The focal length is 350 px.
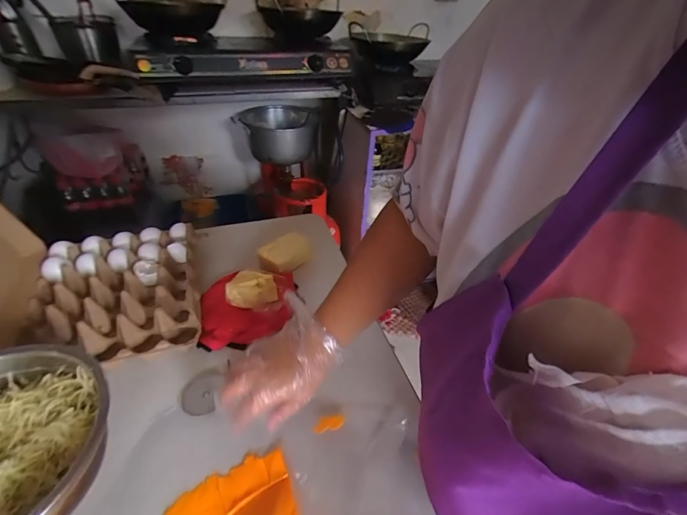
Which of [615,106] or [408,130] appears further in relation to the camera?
[408,130]

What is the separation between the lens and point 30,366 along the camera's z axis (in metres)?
0.40

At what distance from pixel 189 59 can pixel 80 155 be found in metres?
0.47

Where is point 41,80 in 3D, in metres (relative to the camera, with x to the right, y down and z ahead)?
(-0.794, -0.465, 0.922)

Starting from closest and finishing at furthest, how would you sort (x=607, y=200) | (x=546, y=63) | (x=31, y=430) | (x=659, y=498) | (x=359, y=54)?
1. (x=659, y=498)
2. (x=607, y=200)
3. (x=546, y=63)
4. (x=31, y=430)
5. (x=359, y=54)

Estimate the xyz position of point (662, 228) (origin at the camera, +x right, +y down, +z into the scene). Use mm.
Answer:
(134, -12, 147)

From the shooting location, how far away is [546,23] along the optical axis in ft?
0.62

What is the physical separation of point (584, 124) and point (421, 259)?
27.9 cm

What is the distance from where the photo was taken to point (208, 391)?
0.47 m

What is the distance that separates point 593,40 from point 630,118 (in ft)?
0.17

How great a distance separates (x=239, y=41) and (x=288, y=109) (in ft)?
1.01

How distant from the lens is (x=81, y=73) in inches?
36.52

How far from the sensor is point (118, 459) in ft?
1.31

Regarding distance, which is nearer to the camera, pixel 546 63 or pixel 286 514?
pixel 546 63

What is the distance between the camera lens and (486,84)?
0.703ft

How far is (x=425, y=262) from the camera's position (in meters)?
0.45

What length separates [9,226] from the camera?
585 mm

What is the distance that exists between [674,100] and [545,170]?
0.06 meters

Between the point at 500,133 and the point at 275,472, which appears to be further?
the point at 275,472

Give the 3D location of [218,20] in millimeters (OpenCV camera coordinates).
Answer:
(-419, -797, 1179)

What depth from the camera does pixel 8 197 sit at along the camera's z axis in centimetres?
140.8

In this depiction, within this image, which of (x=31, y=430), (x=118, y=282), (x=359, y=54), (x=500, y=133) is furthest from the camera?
(x=359, y=54)

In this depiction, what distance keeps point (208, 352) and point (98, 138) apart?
1.04m
